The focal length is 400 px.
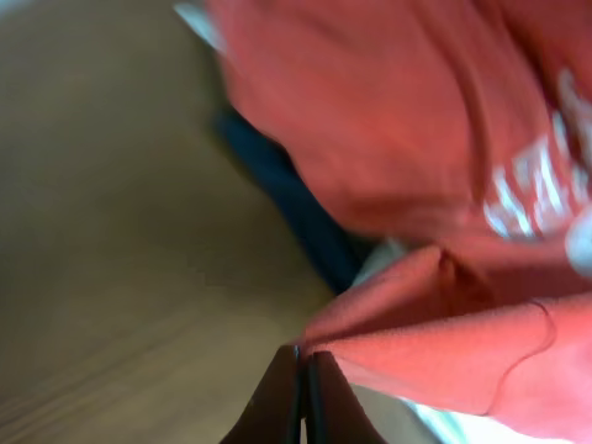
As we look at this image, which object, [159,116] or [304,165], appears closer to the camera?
[304,165]

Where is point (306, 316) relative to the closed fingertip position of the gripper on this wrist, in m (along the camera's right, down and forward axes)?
(0.008, 0.048, 0.257)

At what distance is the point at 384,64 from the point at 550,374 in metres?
0.26

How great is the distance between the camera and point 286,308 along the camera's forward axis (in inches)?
13.93

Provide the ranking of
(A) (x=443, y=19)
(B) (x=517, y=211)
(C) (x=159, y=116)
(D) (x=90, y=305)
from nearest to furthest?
1. (B) (x=517, y=211)
2. (A) (x=443, y=19)
3. (D) (x=90, y=305)
4. (C) (x=159, y=116)

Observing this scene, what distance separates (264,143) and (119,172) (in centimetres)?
14.7

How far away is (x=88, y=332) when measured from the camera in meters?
0.36

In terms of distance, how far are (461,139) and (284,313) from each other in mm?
209

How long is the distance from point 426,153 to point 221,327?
229 millimetres

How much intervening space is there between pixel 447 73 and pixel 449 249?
14.8 cm

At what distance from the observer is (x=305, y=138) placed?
0.34m

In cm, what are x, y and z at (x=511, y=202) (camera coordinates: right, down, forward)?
(17.0, -1.5, 31.1)

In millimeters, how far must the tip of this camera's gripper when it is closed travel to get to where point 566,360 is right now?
250

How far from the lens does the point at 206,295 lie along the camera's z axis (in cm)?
36.0

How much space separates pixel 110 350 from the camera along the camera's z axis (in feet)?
1.17

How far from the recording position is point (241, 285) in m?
0.36

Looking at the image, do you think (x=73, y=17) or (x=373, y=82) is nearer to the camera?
(x=373, y=82)

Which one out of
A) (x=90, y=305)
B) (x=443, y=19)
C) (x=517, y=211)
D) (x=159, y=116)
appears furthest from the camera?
(x=159, y=116)

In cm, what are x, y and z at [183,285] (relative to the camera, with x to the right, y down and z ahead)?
(-10.2, 5.7, 36.3)

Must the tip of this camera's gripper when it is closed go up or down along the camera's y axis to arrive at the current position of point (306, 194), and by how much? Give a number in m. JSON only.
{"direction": "up", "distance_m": 0.059}

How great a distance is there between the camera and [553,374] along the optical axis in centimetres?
26.2

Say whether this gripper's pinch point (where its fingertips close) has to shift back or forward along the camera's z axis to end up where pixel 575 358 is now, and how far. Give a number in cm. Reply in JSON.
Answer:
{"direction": "forward", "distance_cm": 16.6}

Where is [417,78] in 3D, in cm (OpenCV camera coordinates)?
(10.2, -12.0, 33.1)

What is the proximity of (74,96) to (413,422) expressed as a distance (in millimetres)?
442

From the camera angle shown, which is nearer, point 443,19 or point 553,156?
point 553,156

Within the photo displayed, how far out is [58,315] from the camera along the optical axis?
1.194 ft

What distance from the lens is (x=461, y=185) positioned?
31.9cm
